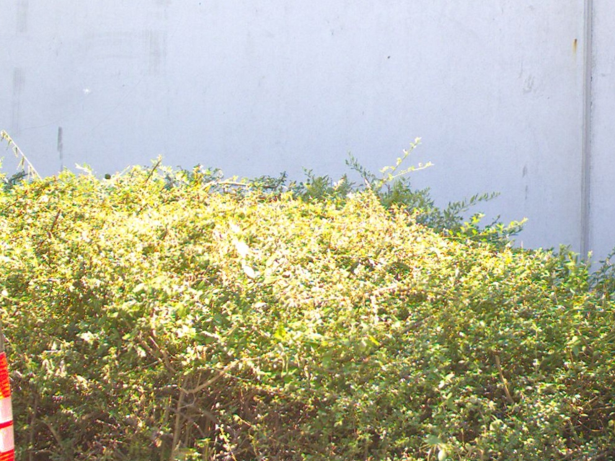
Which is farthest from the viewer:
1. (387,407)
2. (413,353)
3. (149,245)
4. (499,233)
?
(499,233)

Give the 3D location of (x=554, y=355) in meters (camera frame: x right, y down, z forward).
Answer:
(0.61, 0.31, 5.20)

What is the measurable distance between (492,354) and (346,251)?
0.89 meters

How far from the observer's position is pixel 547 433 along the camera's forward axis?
5172mm

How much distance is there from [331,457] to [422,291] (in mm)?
759

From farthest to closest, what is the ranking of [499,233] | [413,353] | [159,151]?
[159,151]
[499,233]
[413,353]

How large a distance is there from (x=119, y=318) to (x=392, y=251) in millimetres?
1118

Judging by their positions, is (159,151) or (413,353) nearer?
(413,353)

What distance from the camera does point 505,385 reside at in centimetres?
519

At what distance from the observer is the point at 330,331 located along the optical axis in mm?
5018

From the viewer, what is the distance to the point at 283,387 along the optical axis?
4.97 meters

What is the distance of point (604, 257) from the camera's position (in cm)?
736

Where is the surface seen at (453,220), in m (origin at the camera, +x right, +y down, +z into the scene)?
(0.53, -0.03, 7.71)

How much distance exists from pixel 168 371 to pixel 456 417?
70 centimetres

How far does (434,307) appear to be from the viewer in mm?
5386

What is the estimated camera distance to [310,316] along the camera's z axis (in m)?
5.21

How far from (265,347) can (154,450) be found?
37cm

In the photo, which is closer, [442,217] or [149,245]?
[149,245]

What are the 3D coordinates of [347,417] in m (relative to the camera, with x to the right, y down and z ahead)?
(0.09, 0.43, 4.93)

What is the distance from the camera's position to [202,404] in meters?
5.08

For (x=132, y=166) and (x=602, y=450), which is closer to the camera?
(x=602, y=450)

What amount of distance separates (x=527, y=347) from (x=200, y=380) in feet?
2.67

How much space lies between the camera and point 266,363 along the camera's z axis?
16.7 ft
